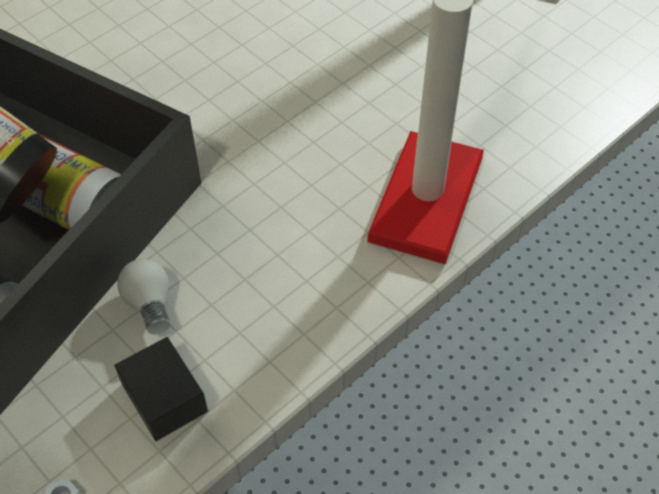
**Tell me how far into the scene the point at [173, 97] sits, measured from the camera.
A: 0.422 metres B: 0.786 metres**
B

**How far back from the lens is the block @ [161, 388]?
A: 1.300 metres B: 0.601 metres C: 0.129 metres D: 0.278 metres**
B

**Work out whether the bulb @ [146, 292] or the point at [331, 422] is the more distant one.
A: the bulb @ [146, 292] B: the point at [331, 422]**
B

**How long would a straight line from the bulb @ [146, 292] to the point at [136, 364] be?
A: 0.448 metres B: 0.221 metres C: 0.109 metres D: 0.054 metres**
D

